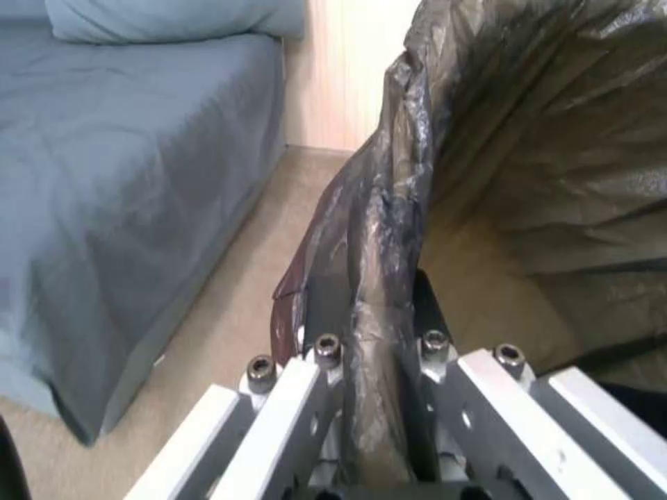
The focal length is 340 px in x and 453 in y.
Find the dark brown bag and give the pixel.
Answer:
(529,139)

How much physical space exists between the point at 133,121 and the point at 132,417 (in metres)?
0.351

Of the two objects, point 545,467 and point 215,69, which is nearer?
point 545,467

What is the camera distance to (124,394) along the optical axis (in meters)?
0.531

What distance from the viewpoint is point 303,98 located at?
1.015 meters

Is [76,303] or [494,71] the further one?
[76,303]

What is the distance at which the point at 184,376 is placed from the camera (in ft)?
1.949

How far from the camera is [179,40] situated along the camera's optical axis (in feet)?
2.601

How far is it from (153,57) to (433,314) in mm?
813

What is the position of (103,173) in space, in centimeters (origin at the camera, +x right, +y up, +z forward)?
(-29.0, 8.0, 43.0)

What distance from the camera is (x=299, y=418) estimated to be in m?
0.082

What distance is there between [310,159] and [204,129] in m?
0.509

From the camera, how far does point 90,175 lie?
0.424 meters

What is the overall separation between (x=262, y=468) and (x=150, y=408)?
23.04 inches

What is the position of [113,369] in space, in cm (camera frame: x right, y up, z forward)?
(-27.4, -10.6, 42.5)

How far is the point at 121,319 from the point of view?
43.3cm

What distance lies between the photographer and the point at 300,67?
3.178ft

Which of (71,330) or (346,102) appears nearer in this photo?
(71,330)
